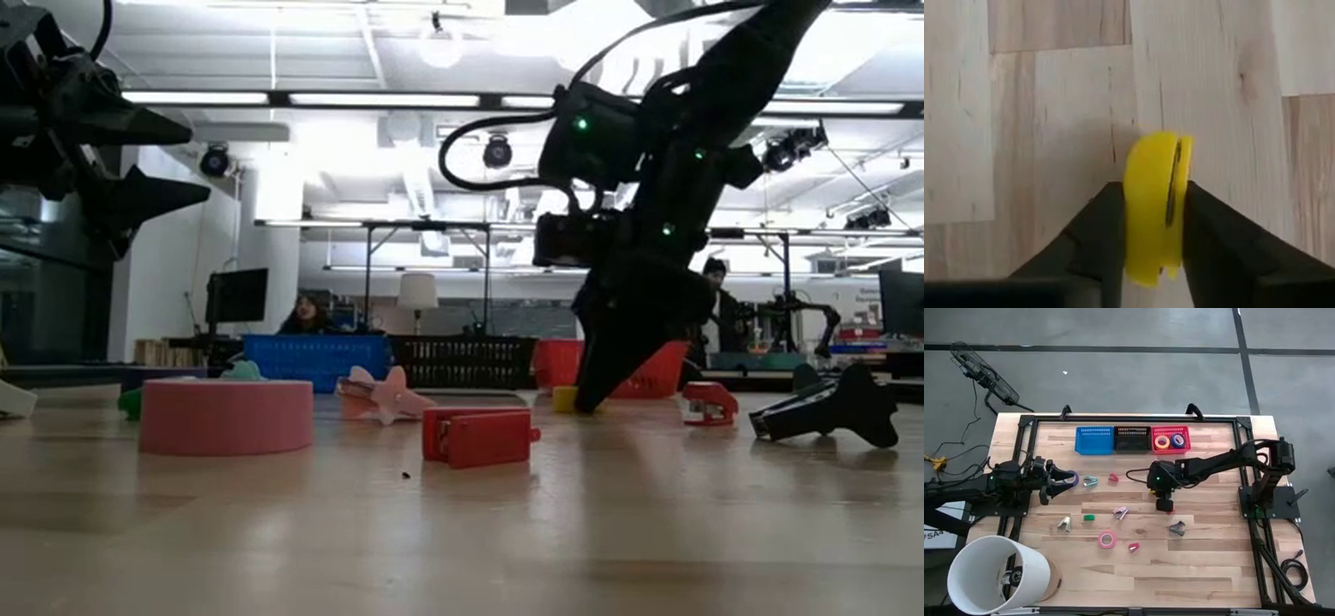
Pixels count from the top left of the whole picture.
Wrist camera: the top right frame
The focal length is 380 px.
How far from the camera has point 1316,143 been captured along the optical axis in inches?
4.60

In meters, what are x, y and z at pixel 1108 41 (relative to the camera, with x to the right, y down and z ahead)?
(-0.007, -0.035, 0.115)

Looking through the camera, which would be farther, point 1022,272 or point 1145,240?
point 1145,240

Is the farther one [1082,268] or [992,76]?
[992,76]

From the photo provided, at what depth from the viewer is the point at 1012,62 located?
11.4 cm

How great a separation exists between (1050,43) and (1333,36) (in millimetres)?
88

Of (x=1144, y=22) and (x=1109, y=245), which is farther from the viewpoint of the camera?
(x=1144, y=22)

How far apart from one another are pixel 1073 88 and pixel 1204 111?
0.04 m

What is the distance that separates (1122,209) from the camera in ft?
0.29

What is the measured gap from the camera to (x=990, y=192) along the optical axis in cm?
11.2

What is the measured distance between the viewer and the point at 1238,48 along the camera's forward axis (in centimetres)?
11.7

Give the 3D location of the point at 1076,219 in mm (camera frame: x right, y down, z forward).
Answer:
(-11, 14, 81)

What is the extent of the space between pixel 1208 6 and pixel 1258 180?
0.06m

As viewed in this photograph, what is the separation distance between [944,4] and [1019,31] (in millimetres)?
25

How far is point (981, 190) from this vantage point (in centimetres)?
11.2

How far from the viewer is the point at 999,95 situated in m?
0.11

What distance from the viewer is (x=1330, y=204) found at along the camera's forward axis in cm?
11.7
